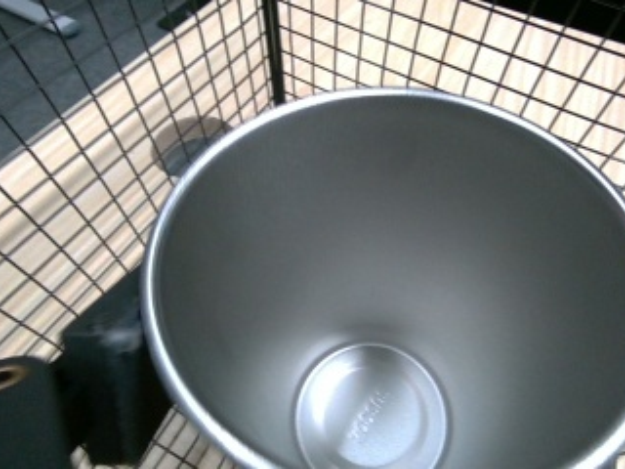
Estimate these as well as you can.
Tell me the distance between the camera and point (55, 49). Give it in inches.
=> Approx. 55.2 inches
If you measured straight from point (106, 417) to point (561, 198) with a ruler, what would you get, in inches?
=> Approx. 3.3 inches
7 inches: is point (561, 198) farther than that from the camera?
=> No
Work out how far point (125, 419) is from the camera's viewpoint. Give it in inches.
=> Approx. 2.7 inches
I want to know how far point (6, 274) is from point (559, 127). Give it in inches.
=> Approx. 12.6 inches
Estimate the camera's range to point (106, 417). Give it in inches.
=> Approx. 2.7 inches
Measure point (43, 40) to point (55, 49), straight line. Give it in inches.
=> Approx. 2.9 inches
If I'm looking through this camera, how far away is point (6, 274), in inches?
=> Approx. 8.3 inches
